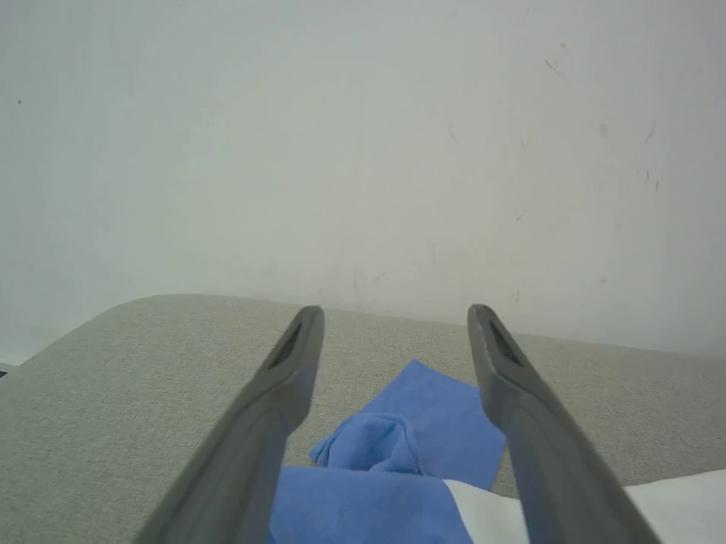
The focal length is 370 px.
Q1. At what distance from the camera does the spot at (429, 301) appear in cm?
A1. The spot at (429, 301) sits about 61.4 centimetres away.

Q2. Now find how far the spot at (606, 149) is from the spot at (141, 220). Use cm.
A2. Roughly 71.2 centimetres.

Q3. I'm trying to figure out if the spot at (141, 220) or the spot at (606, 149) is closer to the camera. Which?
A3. Should be the spot at (606, 149).

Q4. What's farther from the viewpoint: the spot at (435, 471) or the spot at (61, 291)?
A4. The spot at (61, 291) is more distant.

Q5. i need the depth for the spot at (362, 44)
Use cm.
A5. Looks like 47.8 centimetres.

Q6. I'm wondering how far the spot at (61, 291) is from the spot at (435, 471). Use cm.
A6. Just about 77.1 centimetres.

